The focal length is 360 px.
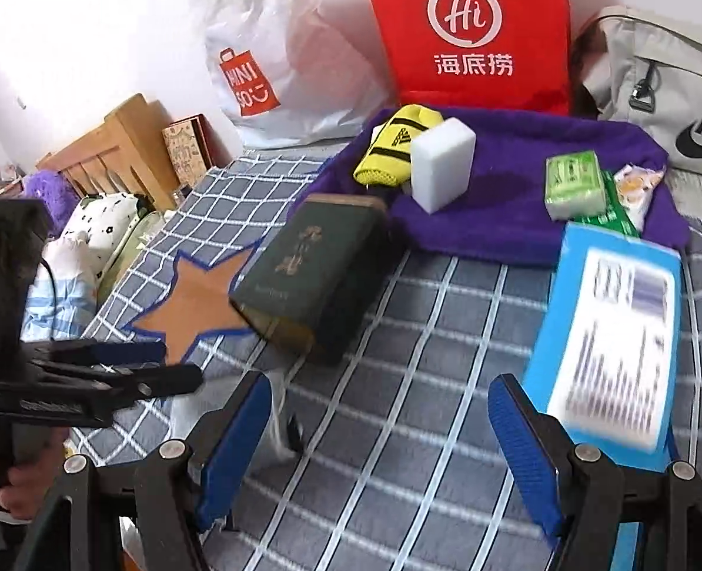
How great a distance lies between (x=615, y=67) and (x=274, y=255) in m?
0.42

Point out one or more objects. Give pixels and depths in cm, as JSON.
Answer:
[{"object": "white plastic bag", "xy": [279, 54], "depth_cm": 35.6}, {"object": "red paper bag", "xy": [467, 13], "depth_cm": 30.1}, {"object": "dark green pack", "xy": [314, 266], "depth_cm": 24.7}, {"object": "orange star", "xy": [191, 307], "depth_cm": 35.2}, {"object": "purple towel", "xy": [520, 189], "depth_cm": 32.0}, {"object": "blue packet", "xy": [614, 331], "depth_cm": 15.7}]

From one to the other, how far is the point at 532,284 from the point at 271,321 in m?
0.20

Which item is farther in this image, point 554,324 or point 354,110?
point 354,110

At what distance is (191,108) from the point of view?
766 mm

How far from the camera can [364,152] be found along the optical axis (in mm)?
393

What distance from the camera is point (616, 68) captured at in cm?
27.0

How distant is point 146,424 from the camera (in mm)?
277

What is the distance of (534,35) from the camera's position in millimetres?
284

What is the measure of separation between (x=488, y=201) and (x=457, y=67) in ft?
0.61

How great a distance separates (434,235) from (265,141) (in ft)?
1.18

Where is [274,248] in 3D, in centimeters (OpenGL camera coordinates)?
(-5.9, 2.8, -27.3)

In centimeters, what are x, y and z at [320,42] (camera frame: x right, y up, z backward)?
(-4.3, 29.9, -37.5)

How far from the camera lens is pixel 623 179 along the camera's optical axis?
269 millimetres

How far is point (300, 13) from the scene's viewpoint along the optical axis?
33.6 centimetres

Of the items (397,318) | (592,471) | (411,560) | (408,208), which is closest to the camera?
(592,471)

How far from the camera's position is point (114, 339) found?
35.4 cm

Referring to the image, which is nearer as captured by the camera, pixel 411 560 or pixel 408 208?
pixel 411 560
